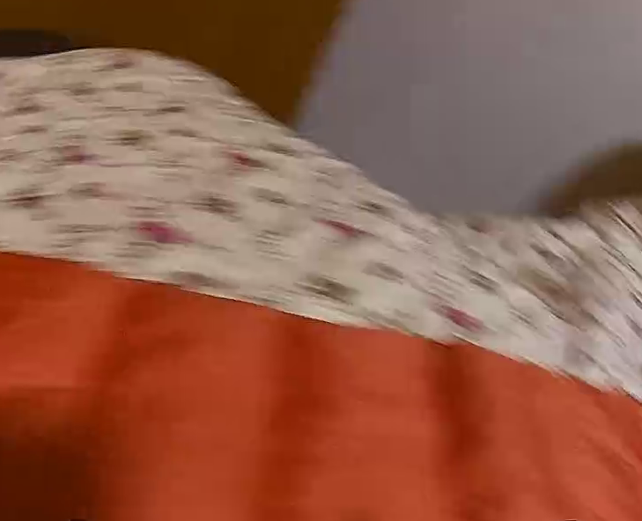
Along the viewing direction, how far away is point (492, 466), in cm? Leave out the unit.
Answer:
18.9
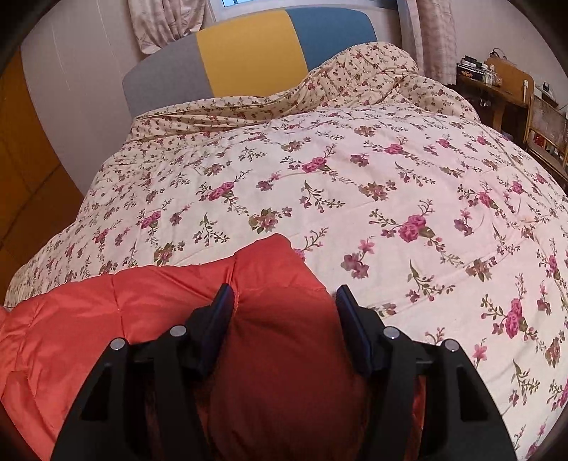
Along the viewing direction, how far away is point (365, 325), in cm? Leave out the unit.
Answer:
8.2
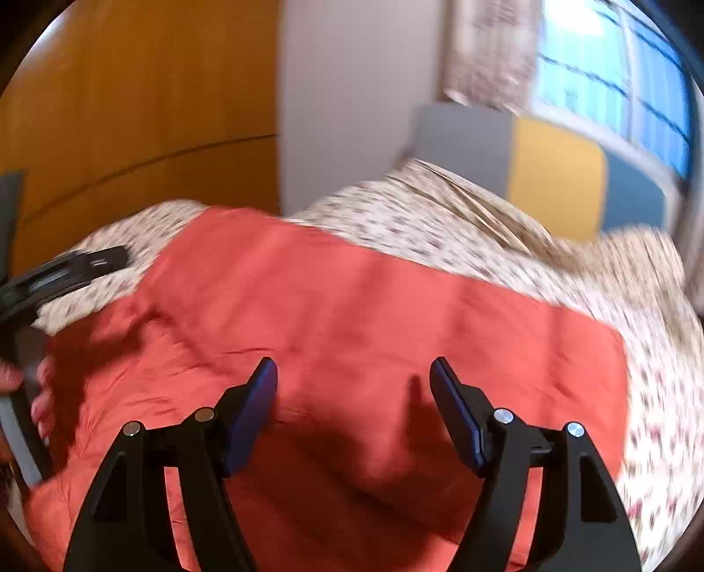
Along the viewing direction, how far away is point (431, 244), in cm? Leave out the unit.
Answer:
53.7
